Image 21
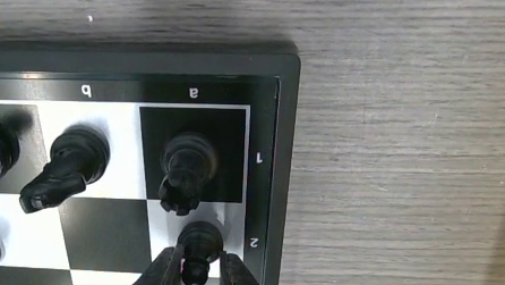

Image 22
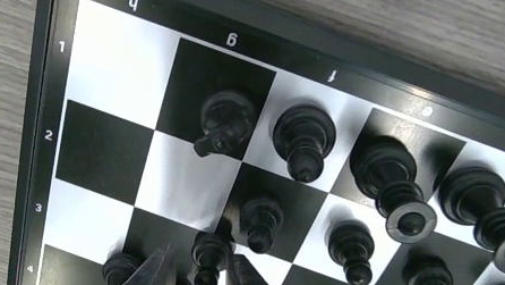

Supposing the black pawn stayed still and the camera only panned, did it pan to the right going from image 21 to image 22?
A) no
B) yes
A
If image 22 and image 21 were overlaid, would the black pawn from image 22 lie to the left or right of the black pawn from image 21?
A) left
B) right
B
